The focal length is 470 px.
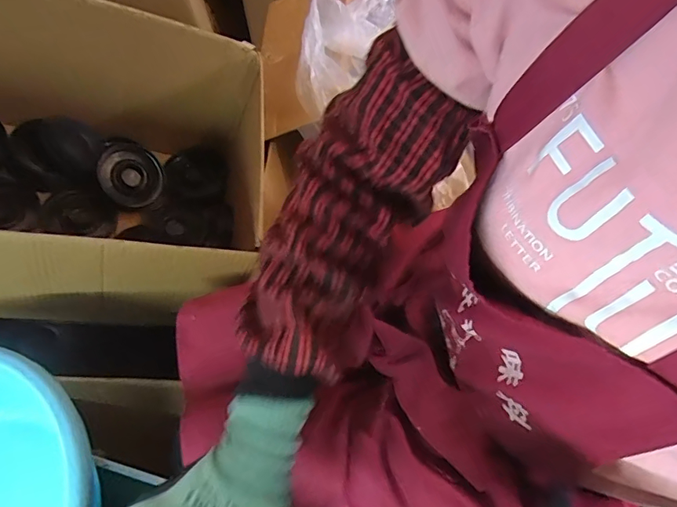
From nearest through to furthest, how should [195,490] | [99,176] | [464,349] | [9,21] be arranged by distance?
[195,490] → [464,349] → [9,21] → [99,176]

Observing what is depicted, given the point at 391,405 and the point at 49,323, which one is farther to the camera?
the point at 49,323

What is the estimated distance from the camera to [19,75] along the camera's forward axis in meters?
0.888

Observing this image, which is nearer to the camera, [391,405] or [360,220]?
[360,220]

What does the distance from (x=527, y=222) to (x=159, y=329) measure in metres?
0.748

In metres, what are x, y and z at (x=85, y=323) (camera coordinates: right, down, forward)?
(-0.440, 0.121, 0.808)

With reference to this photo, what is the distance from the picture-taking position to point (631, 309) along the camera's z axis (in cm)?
21.4

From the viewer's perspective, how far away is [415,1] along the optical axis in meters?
0.283

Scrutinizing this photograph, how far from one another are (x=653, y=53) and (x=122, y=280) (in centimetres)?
59.8

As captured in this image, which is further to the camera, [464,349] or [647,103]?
[464,349]

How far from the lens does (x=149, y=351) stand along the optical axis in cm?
82.8

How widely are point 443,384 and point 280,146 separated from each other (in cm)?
55.4

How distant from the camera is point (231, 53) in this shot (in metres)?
0.803

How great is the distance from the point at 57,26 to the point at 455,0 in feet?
2.452

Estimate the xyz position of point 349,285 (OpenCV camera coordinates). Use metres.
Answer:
(0.008, 0.024, 0.356)

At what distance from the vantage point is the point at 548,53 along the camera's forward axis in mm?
231

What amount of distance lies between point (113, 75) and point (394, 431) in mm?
818

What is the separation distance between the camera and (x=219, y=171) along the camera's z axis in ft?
3.208

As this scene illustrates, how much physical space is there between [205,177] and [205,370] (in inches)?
20.71

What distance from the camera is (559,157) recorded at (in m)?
0.225

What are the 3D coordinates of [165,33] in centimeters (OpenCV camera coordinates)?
(-27.6, -35.1, 73.4)

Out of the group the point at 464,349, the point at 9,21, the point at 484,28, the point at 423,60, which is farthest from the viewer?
the point at 9,21

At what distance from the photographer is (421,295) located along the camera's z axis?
54.1 centimetres
